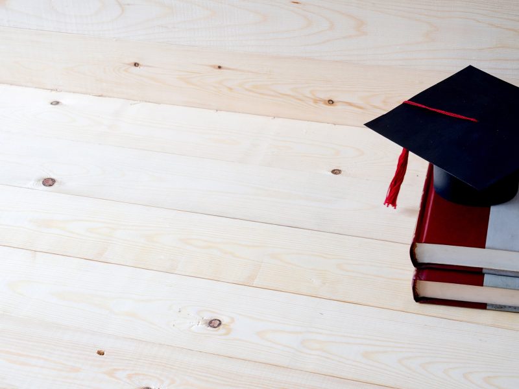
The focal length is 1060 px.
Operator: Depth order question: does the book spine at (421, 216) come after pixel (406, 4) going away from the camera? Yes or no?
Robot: no
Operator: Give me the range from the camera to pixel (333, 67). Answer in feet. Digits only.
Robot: 5.3
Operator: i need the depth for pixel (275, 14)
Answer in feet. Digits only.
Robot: 5.2
